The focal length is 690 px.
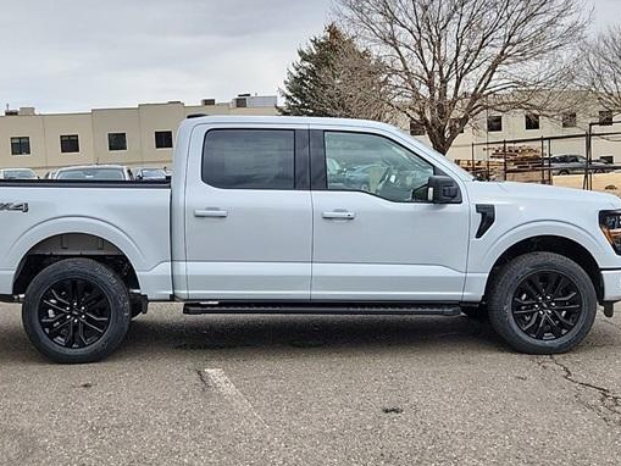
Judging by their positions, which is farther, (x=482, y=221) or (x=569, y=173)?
(x=569, y=173)

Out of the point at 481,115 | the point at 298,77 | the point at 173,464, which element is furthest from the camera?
the point at 298,77

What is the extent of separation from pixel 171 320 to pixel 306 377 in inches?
97.1

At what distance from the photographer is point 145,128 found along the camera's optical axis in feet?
191

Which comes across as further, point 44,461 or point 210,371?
point 210,371

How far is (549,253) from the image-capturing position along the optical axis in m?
5.91

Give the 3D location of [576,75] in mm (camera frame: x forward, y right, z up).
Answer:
(29343, 11136, 6630)

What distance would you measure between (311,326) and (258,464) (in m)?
3.18

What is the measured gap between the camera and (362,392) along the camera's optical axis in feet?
16.3

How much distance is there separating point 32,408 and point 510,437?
3095mm

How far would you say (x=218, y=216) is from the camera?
18.2 feet

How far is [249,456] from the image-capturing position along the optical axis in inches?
153

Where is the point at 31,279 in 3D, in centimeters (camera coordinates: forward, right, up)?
(584, -239, -40)

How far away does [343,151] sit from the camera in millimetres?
5774

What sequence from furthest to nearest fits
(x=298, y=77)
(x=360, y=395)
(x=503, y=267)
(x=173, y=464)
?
1. (x=298, y=77)
2. (x=503, y=267)
3. (x=360, y=395)
4. (x=173, y=464)

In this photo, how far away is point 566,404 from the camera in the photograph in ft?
15.5

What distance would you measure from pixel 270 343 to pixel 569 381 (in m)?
2.53

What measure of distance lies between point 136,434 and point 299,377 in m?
1.47

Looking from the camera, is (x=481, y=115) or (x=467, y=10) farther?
(x=481, y=115)

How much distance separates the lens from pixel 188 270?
562 cm

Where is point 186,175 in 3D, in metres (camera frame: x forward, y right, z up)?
(5.66, -1.03, 0.48)

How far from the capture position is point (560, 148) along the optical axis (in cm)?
6777

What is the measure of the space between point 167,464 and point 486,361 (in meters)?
2.91
